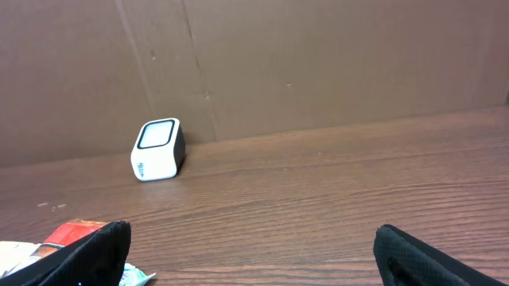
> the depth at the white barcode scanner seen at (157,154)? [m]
0.504m.
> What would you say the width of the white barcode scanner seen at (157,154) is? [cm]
10.9cm.
